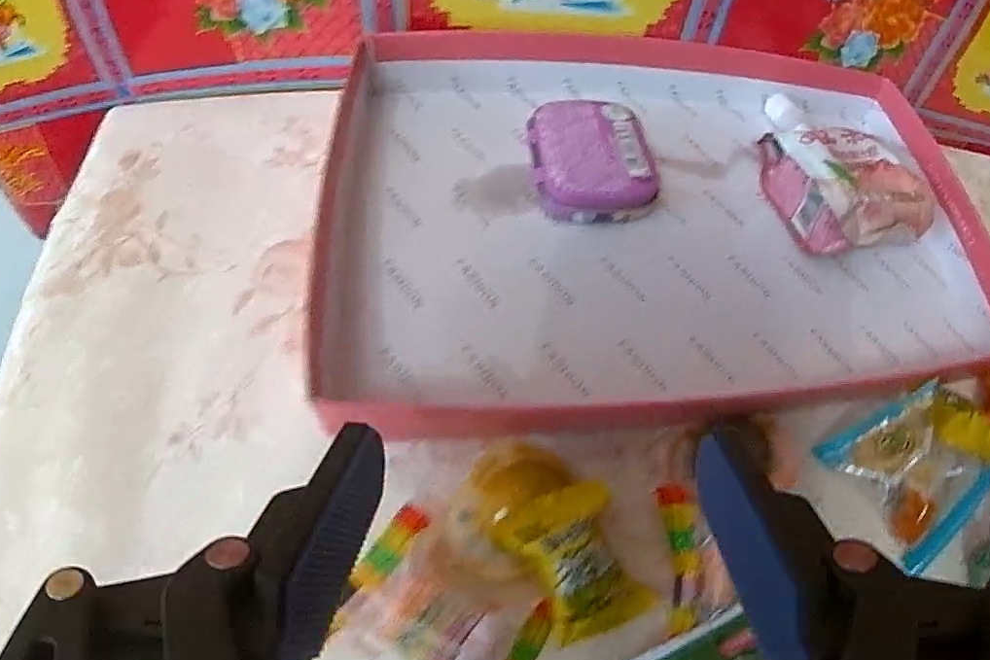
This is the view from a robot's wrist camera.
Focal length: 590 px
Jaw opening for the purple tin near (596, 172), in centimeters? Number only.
4.9
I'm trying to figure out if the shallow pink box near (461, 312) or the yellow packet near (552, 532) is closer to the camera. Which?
yellow packet
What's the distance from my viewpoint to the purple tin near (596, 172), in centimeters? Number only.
22.3
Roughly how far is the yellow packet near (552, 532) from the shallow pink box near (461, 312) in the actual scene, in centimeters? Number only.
8.6
